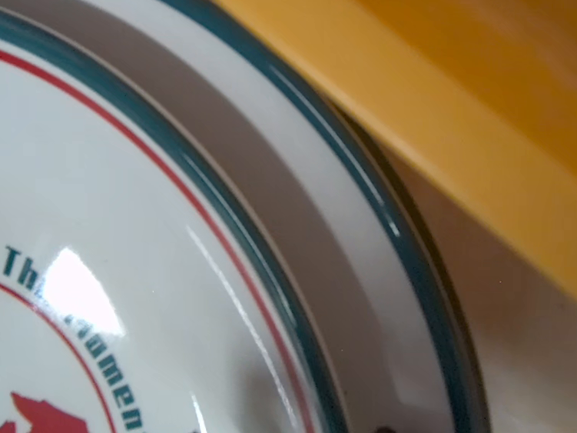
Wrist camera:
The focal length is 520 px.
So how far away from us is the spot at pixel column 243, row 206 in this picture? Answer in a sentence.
The spot at pixel column 243, row 206 has a depth from the camera of 0.089 m.
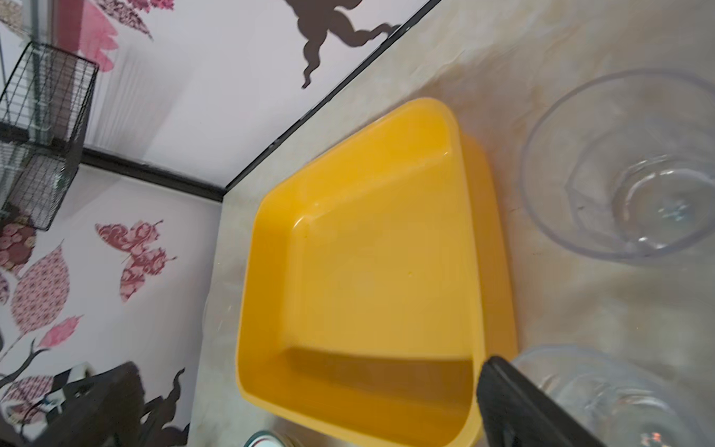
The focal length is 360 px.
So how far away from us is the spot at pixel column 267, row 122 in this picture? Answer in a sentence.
The spot at pixel column 267, row 122 has a depth from the camera of 0.690 m.
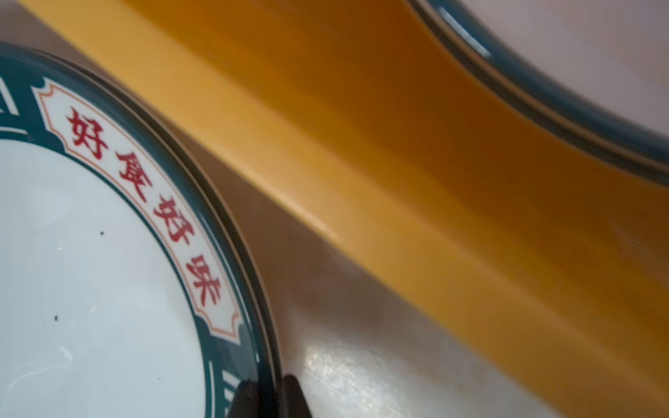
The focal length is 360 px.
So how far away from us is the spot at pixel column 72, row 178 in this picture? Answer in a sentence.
The spot at pixel column 72, row 178 has a depth from the camera of 0.093 m.
